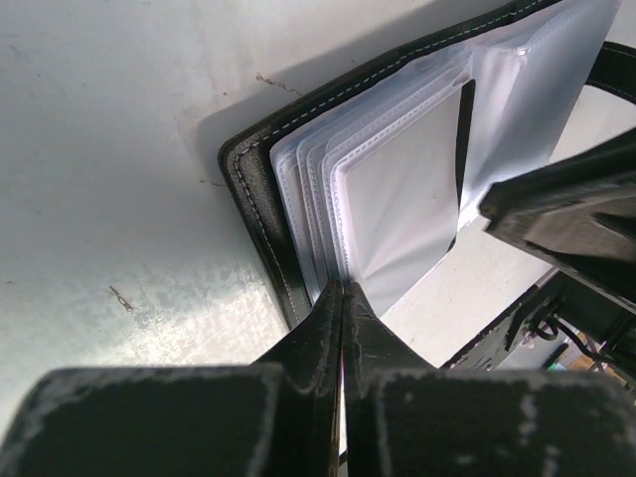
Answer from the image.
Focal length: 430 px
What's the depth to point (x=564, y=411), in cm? 3.0 centimetres from the camera.
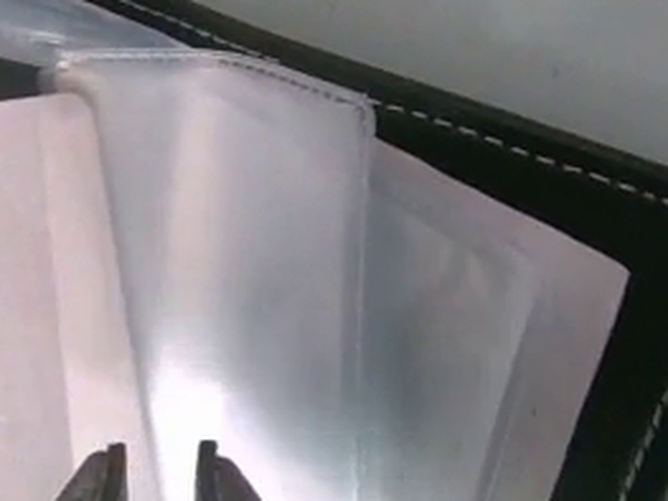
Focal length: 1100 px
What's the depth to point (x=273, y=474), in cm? 15.0 centimetres from the camera.
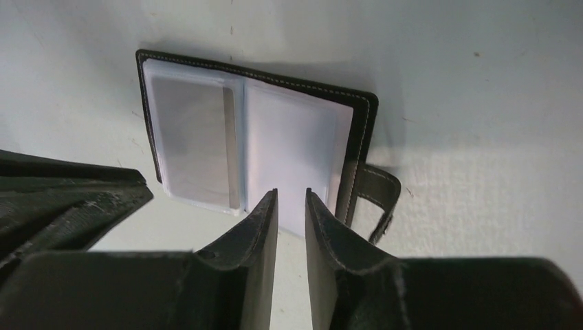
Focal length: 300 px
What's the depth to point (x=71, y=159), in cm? 30.0 centimetres from the camera.
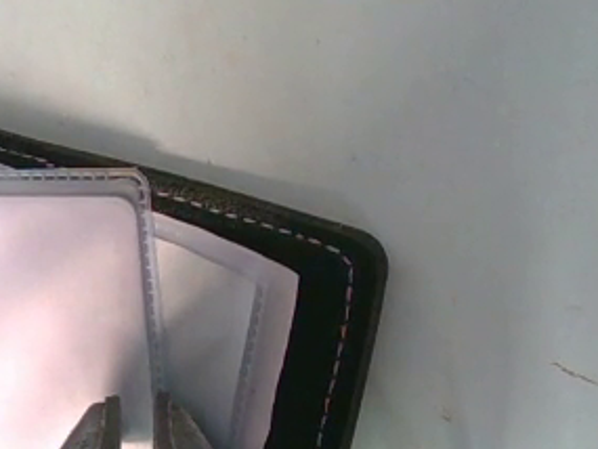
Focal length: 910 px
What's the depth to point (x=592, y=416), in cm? 11.8 centimetres from the camera.
